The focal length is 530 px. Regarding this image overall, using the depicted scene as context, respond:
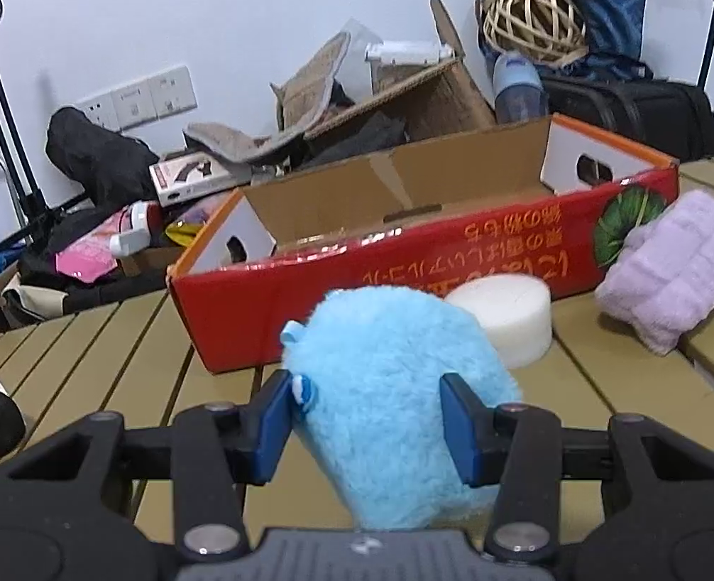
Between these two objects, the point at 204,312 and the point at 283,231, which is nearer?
the point at 204,312

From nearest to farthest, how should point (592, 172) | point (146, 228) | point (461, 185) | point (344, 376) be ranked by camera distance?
point (344, 376)
point (592, 172)
point (461, 185)
point (146, 228)

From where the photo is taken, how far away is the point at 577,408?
234mm

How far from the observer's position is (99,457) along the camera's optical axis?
0.08 m

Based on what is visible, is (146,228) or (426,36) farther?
(426,36)

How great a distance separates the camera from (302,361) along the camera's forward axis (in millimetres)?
157

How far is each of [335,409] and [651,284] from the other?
19.5 cm

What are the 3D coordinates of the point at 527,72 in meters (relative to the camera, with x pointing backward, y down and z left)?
(-0.652, -0.294, -0.232)

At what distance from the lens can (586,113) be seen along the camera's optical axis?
1.741ft

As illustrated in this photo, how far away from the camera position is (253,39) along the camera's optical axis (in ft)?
3.14

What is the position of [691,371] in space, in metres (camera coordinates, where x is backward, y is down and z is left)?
(-0.229, 0.044, -0.169)

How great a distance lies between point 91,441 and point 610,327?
0.28 meters

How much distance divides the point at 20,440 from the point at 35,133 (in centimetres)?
93.0

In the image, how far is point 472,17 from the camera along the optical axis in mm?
962

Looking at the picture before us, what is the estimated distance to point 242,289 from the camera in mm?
318

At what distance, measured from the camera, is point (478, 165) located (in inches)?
20.25

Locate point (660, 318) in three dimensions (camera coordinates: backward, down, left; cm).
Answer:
(-24.4, 1.7, -15.7)

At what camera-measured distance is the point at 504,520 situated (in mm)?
67

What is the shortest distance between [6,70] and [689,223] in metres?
1.26

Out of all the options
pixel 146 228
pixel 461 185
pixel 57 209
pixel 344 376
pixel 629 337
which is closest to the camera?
pixel 344 376

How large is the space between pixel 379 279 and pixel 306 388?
17.1 cm

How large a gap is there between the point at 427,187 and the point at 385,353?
39.4 cm

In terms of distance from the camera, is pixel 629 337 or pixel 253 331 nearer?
pixel 629 337
